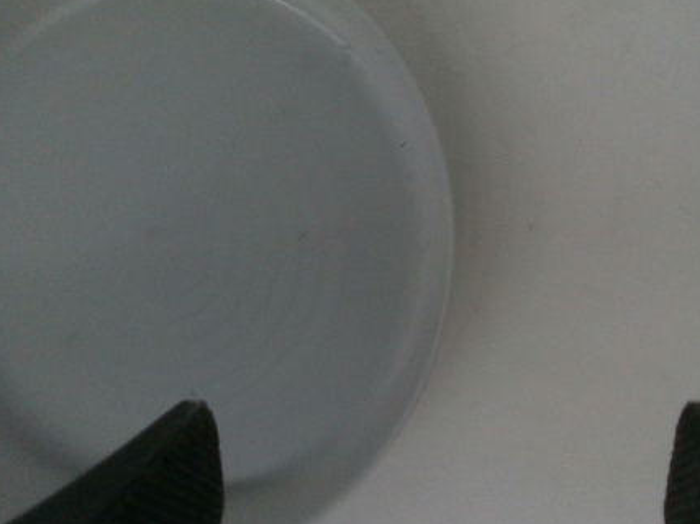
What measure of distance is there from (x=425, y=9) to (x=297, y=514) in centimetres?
15.8

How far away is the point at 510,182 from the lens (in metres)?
0.217

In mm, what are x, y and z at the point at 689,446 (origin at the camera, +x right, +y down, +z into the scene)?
(50, 27, 107)

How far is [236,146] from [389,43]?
0.057 metres

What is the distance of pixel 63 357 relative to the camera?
0.799 ft

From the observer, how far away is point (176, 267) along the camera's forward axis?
236mm

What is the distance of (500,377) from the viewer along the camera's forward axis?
0.216m

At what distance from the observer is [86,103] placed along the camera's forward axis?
0.805 feet

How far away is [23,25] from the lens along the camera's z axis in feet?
0.827

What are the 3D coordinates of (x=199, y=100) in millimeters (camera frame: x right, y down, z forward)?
(-47, -51, 237)

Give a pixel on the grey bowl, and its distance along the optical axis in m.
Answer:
(159, 230), 0.237 m

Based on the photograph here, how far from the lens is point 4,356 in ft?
0.811

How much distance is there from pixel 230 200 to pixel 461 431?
0.328 ft

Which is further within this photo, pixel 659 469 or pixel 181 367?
pixel 181 367

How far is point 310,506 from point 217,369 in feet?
0.166

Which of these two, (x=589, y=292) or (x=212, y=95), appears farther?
(x=212, y=95)

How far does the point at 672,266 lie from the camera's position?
8.12 inches

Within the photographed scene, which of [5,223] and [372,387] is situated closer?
[372,387]
